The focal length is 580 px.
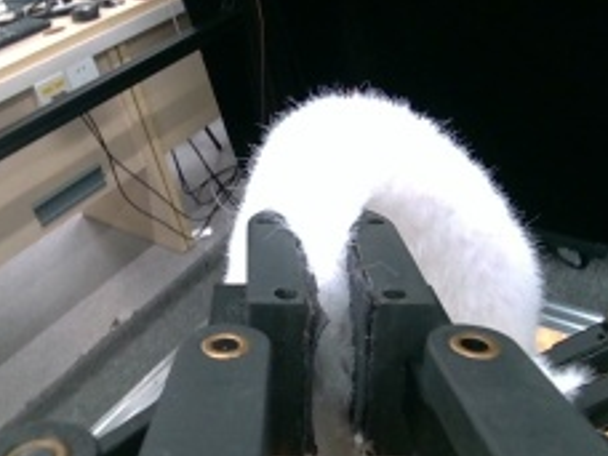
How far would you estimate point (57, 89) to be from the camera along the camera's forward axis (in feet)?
4.254

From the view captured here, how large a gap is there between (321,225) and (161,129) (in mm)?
1614

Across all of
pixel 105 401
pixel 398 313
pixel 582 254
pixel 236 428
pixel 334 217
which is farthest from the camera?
pixel 582 254

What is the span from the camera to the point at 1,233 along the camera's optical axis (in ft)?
4.244

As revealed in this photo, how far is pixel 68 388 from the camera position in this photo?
1.381 metres

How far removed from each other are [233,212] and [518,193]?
2.853 feet

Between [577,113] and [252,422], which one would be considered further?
[577,113]

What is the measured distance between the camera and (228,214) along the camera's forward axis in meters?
1.882

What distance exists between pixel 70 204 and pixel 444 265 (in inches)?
56.78

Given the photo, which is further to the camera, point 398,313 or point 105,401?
point 105,401

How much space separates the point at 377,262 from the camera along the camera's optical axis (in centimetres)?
8.9

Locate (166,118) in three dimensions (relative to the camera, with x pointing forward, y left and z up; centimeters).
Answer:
(164.4, 39.9, 31.6)

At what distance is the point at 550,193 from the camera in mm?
1397

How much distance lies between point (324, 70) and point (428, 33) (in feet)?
0.952

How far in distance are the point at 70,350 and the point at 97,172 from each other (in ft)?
1.565

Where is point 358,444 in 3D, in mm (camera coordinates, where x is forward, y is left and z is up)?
(86, -8, -32)

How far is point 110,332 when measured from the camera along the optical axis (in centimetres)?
151.5

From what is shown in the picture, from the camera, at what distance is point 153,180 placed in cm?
164.8

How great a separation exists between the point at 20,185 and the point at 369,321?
1.407m

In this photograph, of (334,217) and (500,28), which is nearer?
(334,217)

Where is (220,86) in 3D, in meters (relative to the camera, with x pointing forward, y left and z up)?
(1.432, 0.212, 0.354)

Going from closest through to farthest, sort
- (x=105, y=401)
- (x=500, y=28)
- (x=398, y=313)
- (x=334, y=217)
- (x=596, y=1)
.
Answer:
(x=398, y=313), (x=334, y=217), (x=596, y=1), (x=500, y=28), (x=105, y=401)

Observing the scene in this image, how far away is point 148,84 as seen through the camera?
1558mm
